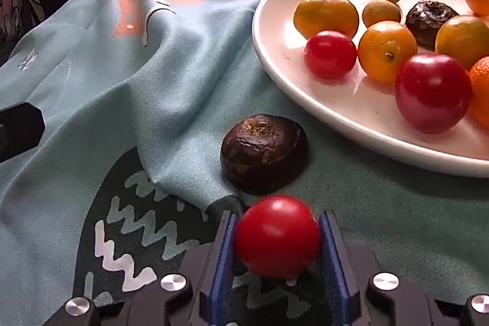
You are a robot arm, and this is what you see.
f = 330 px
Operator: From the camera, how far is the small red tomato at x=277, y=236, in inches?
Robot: Roughly 4.3 in.
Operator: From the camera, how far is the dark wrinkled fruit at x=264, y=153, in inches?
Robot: Roughly 5.7 in.
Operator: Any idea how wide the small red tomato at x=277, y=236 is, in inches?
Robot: Approximately 1.3 in.
